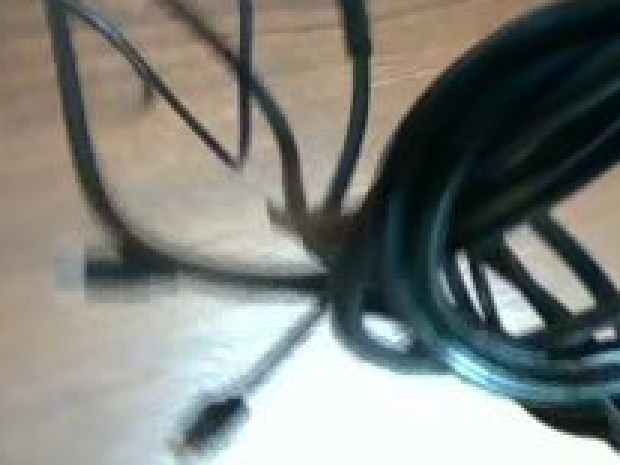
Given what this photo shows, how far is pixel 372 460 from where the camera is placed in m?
0.42

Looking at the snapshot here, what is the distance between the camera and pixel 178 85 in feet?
1.23

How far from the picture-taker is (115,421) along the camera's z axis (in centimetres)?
36.3

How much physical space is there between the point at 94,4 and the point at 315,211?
0.12 metres

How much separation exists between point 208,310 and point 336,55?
0.12m

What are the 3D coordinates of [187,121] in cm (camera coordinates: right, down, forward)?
(-4.5, -4.2, 37.6)

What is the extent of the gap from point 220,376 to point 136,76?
0.12 m

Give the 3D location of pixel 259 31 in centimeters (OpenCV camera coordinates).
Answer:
(-1.9, -8.0, 39.2)

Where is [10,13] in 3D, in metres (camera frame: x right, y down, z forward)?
(-0.100, -0.074, 0.342)

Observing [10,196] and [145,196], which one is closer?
[10,196]

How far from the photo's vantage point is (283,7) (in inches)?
15.65

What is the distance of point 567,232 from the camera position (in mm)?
451

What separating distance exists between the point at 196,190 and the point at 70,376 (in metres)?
0.08

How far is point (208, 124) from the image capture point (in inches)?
14.98

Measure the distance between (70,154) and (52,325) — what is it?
5.9 centimetres

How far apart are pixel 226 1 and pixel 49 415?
0.17m

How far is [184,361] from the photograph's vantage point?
1.236ft

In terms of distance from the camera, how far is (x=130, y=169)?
364 mm

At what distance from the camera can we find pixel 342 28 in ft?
1.35
